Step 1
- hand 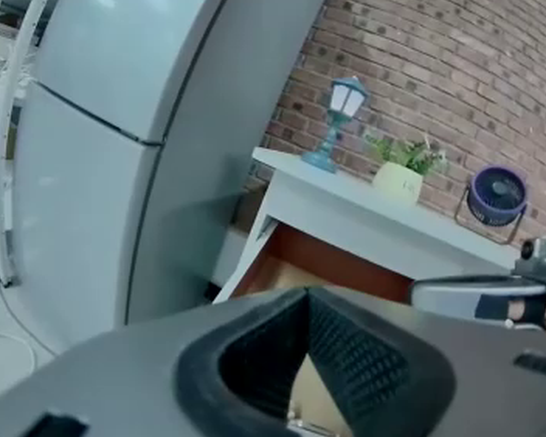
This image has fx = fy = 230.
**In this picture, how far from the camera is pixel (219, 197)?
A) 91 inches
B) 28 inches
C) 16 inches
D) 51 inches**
B

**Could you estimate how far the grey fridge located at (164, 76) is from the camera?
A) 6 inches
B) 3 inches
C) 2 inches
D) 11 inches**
D

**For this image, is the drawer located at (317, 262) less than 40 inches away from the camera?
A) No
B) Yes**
B

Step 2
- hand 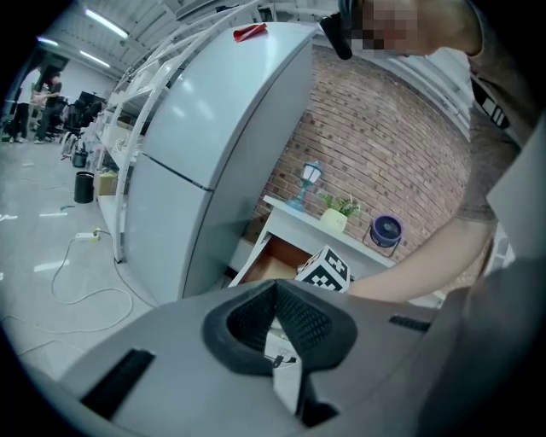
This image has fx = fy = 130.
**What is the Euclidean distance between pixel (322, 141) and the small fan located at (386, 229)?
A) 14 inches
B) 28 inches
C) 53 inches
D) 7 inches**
B

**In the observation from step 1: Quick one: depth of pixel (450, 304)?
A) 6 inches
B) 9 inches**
A

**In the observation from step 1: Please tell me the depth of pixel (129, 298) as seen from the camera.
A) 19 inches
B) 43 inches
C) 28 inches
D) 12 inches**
A

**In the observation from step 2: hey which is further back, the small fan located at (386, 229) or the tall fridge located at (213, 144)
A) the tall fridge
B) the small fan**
B

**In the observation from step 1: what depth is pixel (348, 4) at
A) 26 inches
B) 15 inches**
A

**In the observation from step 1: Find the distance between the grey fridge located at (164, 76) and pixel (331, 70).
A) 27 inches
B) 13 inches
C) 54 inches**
A

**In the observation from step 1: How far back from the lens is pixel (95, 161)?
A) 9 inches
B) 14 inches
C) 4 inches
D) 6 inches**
B

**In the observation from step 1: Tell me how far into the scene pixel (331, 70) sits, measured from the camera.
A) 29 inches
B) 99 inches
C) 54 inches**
A

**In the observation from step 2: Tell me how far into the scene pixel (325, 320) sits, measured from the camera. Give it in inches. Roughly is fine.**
2 inches

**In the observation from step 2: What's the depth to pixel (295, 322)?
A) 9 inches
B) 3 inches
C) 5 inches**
B

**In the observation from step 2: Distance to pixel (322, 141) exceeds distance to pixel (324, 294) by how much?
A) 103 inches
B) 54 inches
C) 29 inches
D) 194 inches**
C

